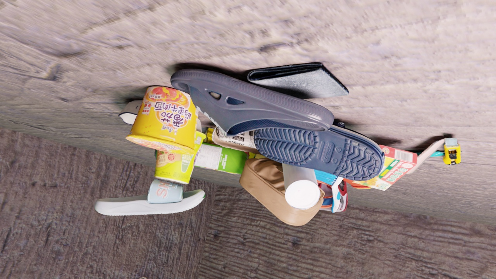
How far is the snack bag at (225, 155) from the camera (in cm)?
105.8
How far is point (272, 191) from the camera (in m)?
0.799
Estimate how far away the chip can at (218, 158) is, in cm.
92.3
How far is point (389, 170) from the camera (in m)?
0.740
